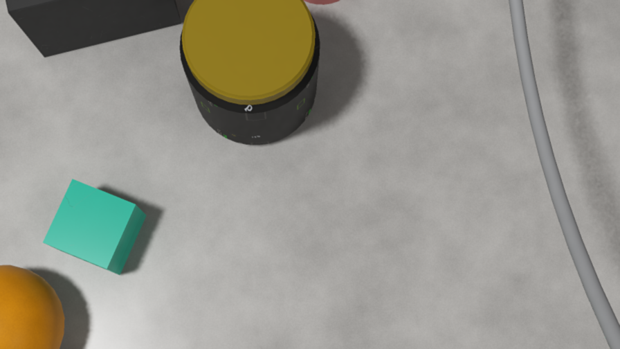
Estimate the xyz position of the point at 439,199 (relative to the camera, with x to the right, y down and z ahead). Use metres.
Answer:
(0.093, 0.018, 0.653)

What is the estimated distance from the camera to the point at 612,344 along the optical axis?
370mm

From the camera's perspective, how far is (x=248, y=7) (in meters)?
0.561

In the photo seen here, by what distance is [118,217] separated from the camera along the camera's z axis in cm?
60.0

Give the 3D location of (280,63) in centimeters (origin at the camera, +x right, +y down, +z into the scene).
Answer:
(-1.8, -6.8, 55.5)

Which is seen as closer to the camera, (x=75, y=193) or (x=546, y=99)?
(x=75, y=193)

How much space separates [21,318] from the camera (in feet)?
1.848

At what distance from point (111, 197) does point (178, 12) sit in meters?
0.150

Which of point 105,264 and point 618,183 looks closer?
point 105,264

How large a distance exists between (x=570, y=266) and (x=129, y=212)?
31.0 cm

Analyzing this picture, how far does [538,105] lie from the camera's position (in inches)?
18.63

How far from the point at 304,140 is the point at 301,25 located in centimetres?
12.0

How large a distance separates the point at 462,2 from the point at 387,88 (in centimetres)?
8.9

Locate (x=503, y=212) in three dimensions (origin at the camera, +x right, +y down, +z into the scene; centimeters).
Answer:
(13.9, 2.8, 65.2)

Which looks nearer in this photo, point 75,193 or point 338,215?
point 75,193

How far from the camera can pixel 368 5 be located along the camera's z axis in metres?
0.682

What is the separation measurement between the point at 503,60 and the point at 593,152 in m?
0.094

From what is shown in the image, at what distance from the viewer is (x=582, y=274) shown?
15.88 inches

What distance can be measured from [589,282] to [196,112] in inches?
13.65

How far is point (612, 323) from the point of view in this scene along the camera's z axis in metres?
0.377

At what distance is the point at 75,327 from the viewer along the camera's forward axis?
63.0cm
